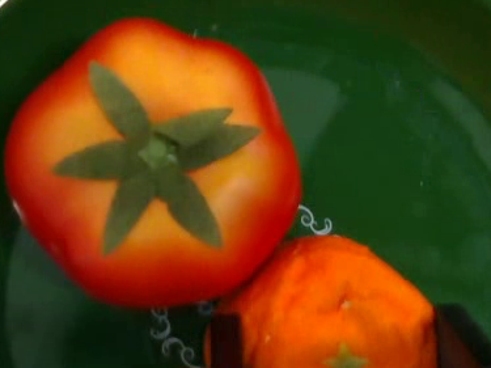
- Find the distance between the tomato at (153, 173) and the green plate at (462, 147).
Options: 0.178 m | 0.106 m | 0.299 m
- 0.106 m
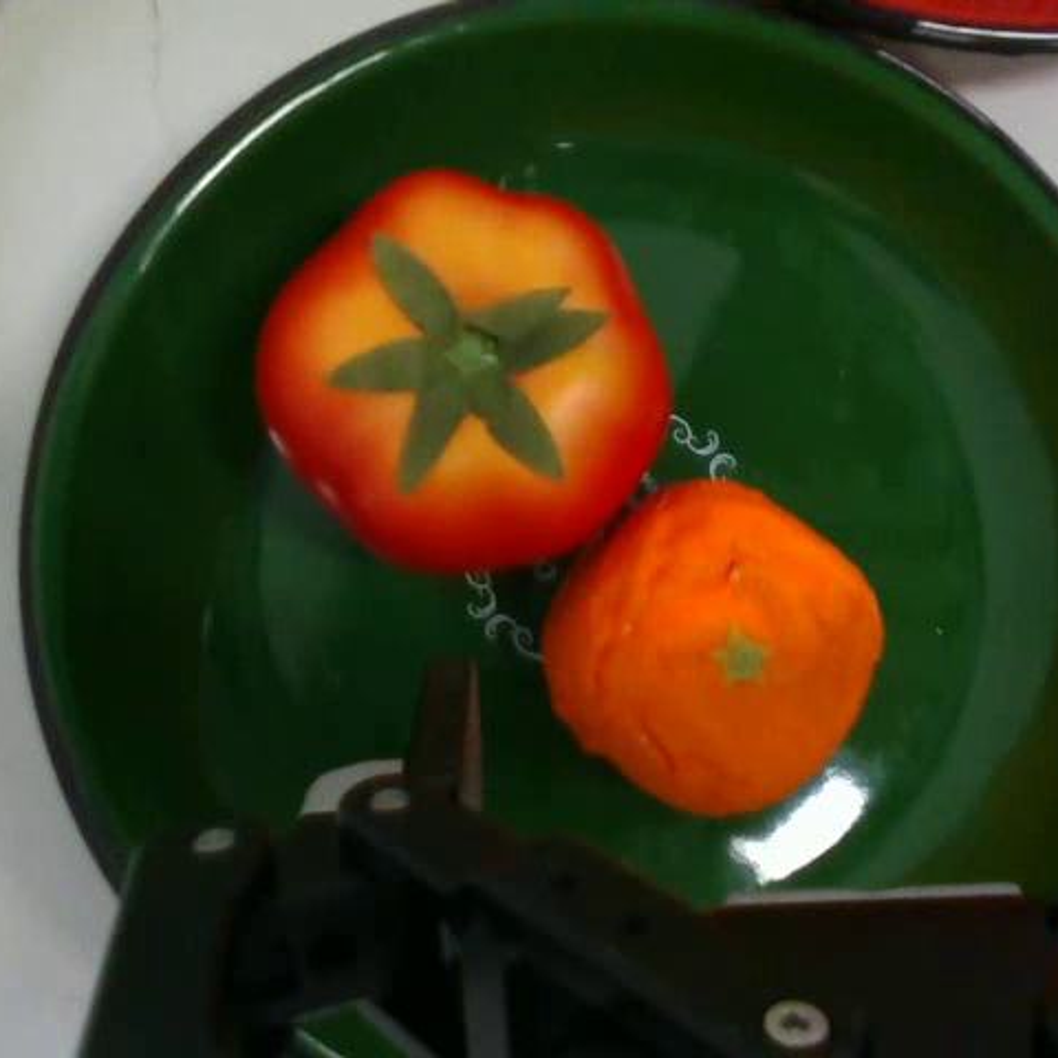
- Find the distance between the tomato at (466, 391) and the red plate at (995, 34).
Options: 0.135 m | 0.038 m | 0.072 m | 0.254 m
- 0.135 m
